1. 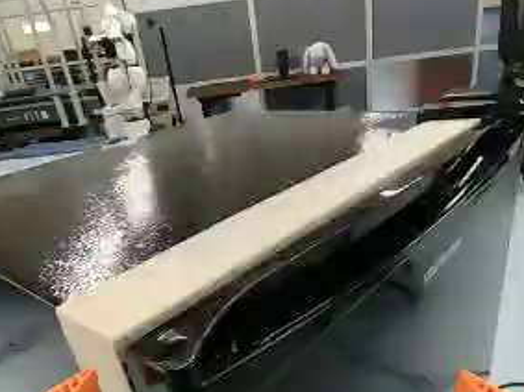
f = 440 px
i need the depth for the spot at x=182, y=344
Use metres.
0.159 m
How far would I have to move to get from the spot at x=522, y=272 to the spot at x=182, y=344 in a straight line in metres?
1.860 m
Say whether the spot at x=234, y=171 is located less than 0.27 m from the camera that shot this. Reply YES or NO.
NO
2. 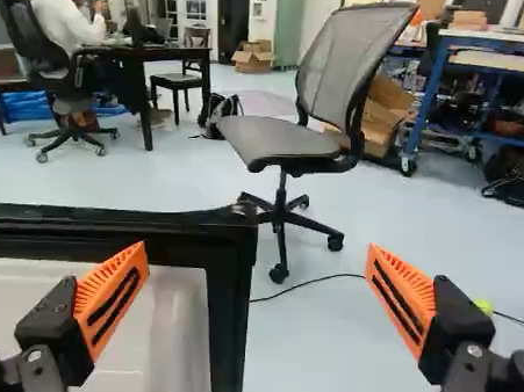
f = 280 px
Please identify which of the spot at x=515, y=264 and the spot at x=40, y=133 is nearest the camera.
the spot at x=515, y=264
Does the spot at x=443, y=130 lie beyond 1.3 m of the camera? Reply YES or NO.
YES
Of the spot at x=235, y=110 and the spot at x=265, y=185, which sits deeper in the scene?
the spot at x=235, y=110
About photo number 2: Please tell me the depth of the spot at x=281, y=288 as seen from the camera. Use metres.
1.156 m
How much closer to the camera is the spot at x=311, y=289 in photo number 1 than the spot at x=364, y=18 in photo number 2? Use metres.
0.862 m
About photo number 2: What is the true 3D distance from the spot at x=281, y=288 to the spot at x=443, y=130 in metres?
1.805 m
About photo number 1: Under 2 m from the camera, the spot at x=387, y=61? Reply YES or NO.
NO
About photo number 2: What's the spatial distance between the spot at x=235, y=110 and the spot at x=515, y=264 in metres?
2.199 m
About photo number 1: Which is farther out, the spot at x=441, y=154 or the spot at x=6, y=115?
the spot at x=6, y=115
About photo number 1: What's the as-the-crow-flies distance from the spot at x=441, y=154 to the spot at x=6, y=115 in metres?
6.239 m
